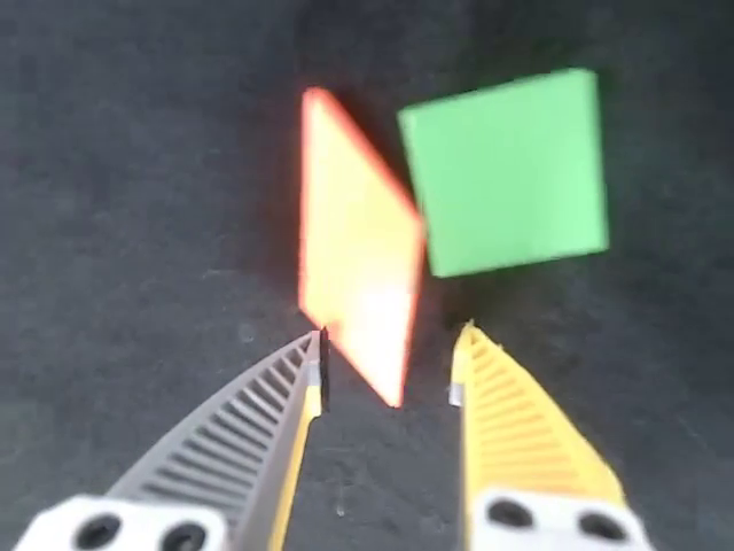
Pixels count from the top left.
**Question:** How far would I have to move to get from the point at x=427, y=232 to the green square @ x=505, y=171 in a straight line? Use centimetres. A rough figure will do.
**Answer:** approximately 2 centimetres

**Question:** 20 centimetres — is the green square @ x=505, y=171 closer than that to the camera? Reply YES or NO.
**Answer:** YES

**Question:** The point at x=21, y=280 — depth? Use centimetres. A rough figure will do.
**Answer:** approximately 14 centimetres

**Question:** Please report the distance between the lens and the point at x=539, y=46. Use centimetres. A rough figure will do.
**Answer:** approximately 10 centimetres

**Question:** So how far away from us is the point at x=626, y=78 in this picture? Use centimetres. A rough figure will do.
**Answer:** approximately 10 centimetres

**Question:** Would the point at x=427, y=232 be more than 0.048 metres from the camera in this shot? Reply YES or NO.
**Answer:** YES

